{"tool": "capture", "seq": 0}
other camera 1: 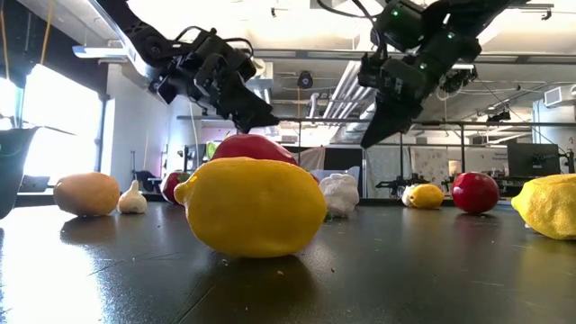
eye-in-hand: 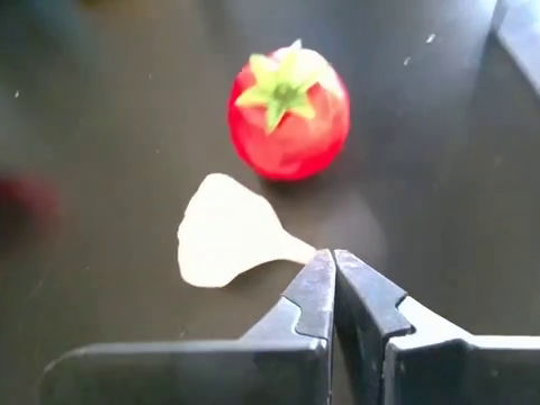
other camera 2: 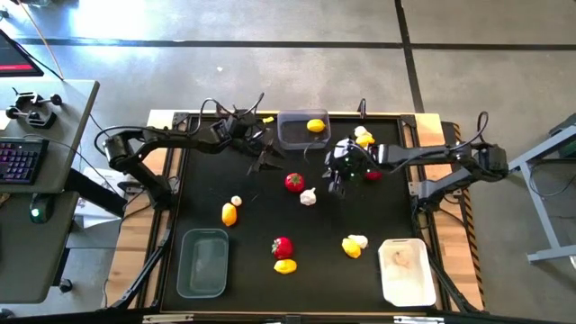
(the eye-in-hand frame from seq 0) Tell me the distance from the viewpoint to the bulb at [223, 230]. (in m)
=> 0.197m
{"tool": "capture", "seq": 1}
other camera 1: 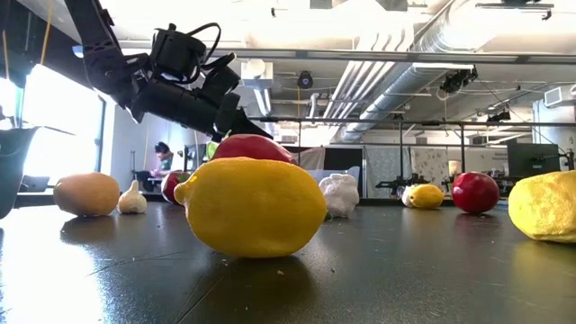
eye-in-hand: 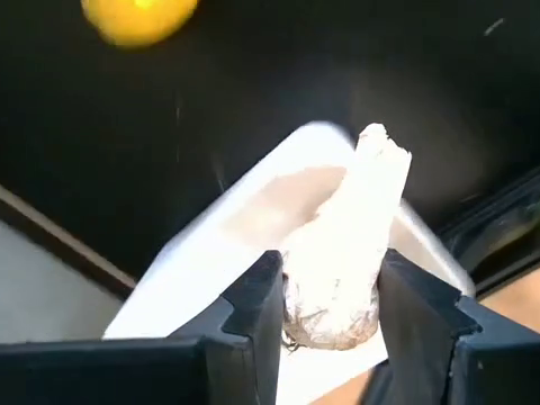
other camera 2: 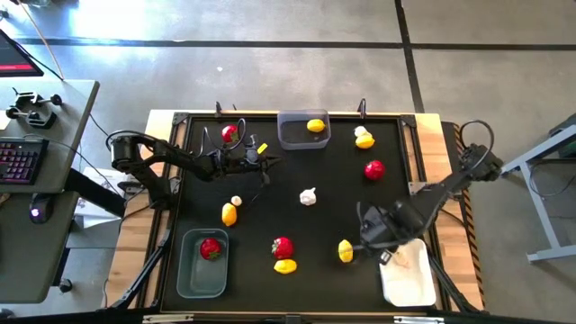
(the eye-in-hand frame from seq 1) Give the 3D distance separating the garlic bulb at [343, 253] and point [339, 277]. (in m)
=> 0.006m
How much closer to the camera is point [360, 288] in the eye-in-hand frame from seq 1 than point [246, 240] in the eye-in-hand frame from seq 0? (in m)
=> 0.109m
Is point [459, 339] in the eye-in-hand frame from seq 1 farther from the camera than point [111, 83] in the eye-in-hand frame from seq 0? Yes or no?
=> No
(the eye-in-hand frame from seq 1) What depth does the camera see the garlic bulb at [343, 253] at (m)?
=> 0.095m
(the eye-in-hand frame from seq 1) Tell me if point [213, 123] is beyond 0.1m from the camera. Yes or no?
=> Yes
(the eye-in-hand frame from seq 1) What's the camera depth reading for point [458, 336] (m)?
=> 0.058m
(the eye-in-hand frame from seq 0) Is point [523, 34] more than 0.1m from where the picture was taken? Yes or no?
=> Yes
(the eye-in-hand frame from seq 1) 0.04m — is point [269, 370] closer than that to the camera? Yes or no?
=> No
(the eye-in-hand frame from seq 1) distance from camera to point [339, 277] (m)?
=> 0.094m
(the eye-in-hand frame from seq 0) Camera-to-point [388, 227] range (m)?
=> 0.208m
